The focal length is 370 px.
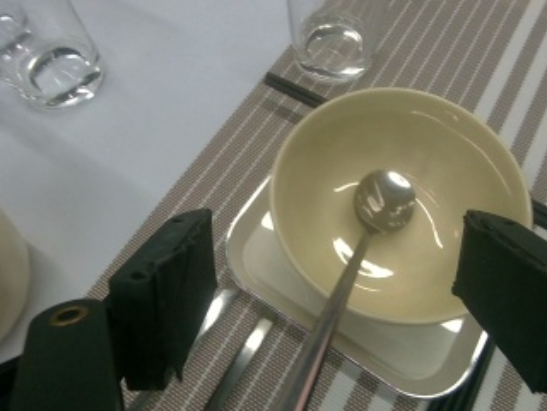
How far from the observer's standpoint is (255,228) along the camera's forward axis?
238mm

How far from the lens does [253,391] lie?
20.4 centimetres

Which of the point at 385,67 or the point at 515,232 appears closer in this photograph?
the point at 515,232

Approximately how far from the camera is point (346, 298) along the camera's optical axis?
151mm

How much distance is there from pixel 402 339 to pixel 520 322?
145 millimetres

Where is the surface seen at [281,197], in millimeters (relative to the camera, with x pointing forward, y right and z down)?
(179, 4, -4)

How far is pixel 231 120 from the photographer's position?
0.900 feet

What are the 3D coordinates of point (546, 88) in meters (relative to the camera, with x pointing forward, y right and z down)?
(0.265, 0.207, -0.089)

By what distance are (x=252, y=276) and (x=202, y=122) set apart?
0.397 ft

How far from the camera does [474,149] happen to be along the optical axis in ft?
0.615

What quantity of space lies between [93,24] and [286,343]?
0.299m

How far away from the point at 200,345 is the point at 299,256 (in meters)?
0.090

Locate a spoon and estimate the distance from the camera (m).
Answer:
[385, 201], 0.209 m

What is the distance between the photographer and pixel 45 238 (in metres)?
0.249

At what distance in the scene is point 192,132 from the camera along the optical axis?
27.3cm

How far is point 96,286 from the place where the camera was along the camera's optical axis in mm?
234

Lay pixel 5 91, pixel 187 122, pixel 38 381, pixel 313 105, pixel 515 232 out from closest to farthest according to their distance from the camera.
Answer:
pixel 38 381
pixel 515 232
pixel 313 105
pixel 187 122
pixel 5 91

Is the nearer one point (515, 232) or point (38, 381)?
point (38, 381)
